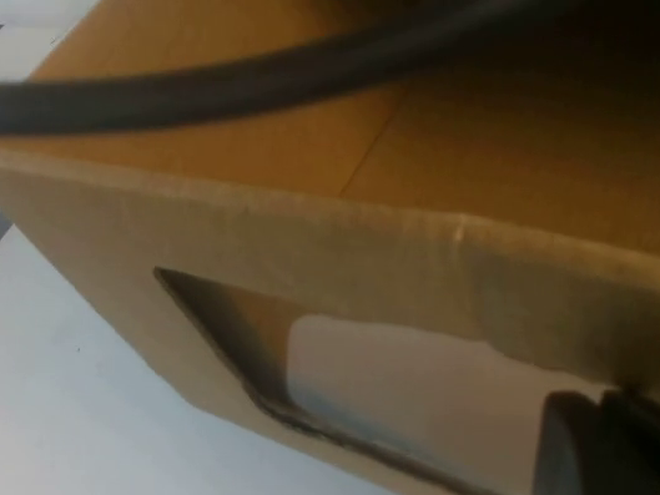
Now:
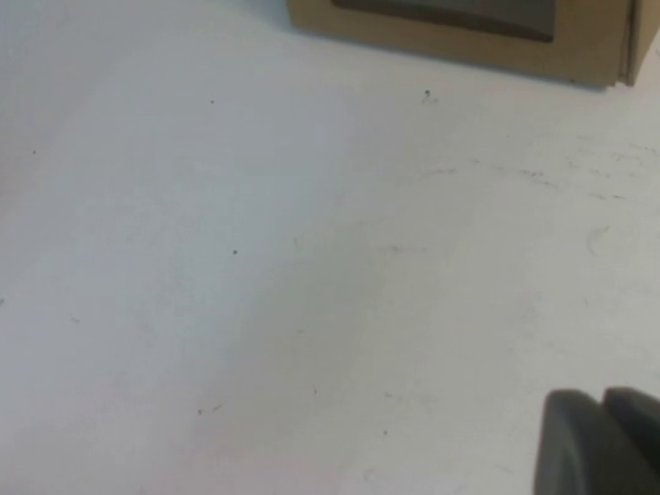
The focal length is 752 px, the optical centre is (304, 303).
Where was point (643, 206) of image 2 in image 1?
out of view
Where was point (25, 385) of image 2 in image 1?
out of view
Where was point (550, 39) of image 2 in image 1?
out of view
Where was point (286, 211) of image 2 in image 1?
out of view
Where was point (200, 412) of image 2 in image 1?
out of view
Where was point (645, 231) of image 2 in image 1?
out of view
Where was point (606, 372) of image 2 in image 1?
out of view
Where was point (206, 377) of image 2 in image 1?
out of view
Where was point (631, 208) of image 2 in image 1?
out of view
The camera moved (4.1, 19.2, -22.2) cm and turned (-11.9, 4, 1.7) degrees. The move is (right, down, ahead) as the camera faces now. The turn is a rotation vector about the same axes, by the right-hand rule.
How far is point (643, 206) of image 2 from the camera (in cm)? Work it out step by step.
Same point in image 1: out of view, so can't triangulate
Depth by eye ≈ 48.9 cm
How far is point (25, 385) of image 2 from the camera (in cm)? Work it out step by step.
Same point in image 1: out of view, so can't triangulate
Depth by eye ≈ 54.1 cm
